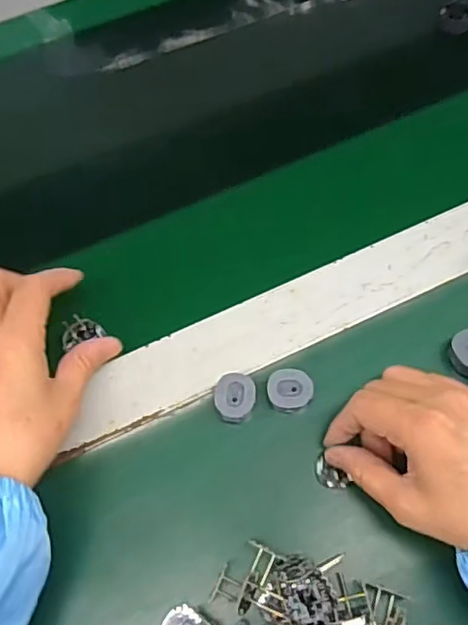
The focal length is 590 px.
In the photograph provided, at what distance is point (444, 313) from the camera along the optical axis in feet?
1.319

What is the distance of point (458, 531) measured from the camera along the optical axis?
28.6cm

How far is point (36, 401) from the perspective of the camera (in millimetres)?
312

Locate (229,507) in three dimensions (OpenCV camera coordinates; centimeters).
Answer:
(-0.3, 11.9, 35.7)

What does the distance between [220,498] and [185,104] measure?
65.3cm

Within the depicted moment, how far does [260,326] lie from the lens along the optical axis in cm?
39.8

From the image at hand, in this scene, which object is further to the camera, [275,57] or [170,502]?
[275,57]

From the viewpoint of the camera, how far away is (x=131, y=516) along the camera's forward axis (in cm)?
34.9

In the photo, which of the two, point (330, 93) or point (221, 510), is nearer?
point (221, 510)

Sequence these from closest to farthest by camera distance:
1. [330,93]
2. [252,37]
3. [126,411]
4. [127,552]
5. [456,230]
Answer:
[127,552] → [126,411] → [456,230] → [252,37] → [330,93]

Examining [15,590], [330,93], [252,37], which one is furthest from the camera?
[330,93]

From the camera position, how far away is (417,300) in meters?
0.403

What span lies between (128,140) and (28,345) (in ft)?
1.959

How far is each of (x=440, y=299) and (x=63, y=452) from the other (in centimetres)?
26.9

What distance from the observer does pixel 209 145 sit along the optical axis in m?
0.904

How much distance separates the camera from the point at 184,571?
34.3 centimetres

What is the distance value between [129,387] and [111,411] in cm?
1.9

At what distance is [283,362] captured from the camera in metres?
0.384

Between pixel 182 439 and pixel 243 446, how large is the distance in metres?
0.038

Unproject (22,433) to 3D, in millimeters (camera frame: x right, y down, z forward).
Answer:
(-108, 62, 302)

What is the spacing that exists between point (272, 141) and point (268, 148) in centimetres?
1.3

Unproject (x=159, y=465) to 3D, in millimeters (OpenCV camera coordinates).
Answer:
(-45, 94, 359)
